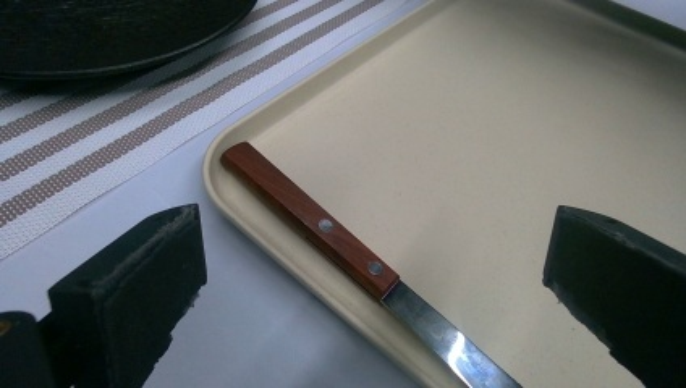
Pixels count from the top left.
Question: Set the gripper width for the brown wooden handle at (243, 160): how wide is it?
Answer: 1.3 cm

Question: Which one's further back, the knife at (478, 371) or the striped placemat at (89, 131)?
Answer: the striped placemat

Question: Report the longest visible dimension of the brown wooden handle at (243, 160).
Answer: 9.8 cm

